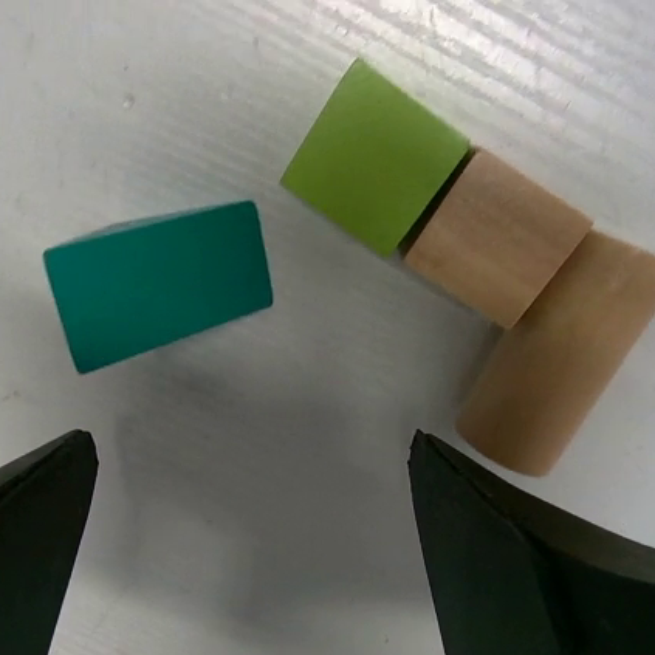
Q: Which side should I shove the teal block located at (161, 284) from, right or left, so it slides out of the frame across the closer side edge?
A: Right.
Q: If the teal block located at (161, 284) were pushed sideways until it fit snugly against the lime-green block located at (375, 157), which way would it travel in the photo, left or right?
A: Right.
